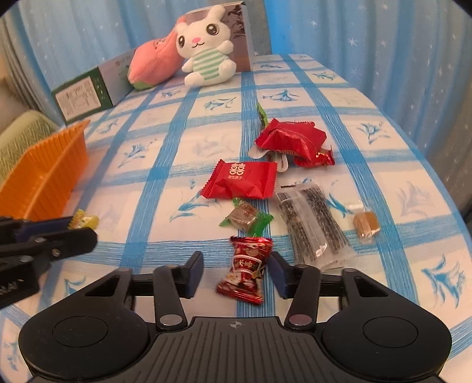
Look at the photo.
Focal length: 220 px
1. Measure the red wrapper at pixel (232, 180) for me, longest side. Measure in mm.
63
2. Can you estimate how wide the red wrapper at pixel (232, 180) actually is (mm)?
33
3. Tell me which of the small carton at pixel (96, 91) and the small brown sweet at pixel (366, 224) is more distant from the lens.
small carton
